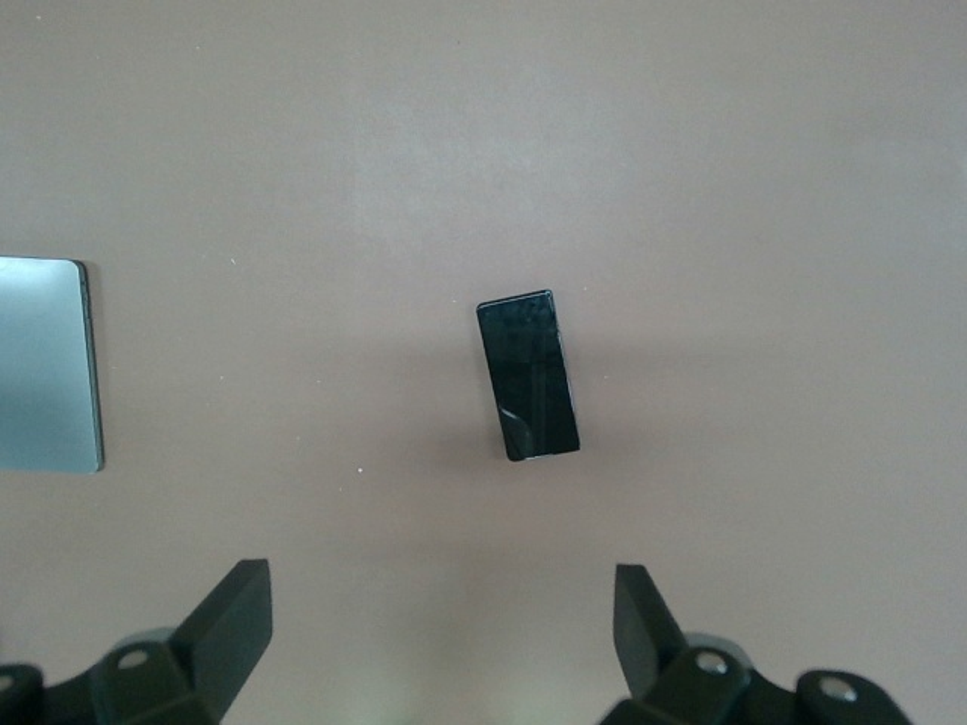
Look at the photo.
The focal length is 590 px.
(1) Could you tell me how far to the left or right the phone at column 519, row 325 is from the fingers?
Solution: Right: 4.4 centimeters.
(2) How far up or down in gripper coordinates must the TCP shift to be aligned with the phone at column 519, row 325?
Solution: Up: 5.2 centimeters.
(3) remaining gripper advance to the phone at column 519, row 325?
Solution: 39.1 centimeters.
